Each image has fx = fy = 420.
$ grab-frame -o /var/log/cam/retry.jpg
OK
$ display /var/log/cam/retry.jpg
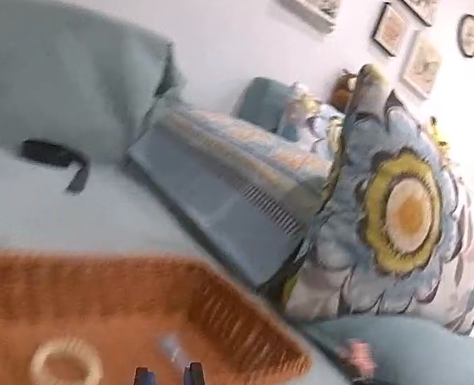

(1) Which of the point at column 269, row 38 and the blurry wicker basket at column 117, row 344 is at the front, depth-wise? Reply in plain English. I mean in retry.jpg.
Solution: The blurry wicker basket at column 117, row 344, I think.
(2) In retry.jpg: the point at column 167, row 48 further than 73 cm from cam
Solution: yep
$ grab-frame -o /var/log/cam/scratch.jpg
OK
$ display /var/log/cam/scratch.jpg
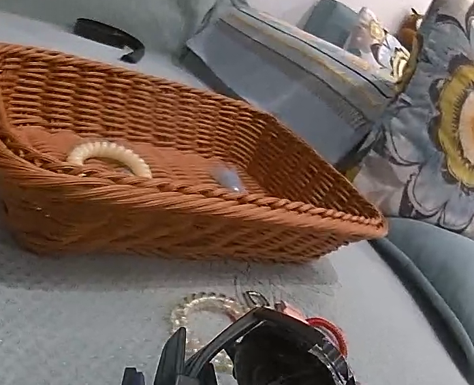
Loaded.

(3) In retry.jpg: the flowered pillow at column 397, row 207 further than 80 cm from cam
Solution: nope
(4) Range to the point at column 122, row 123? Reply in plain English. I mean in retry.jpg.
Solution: It's roughly 117.9 cm from the lens.
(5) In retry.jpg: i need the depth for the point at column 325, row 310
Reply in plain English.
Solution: Its depth is about 56.0 cm.
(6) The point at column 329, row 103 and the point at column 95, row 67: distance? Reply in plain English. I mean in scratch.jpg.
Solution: My estimate is 45.5 cm.
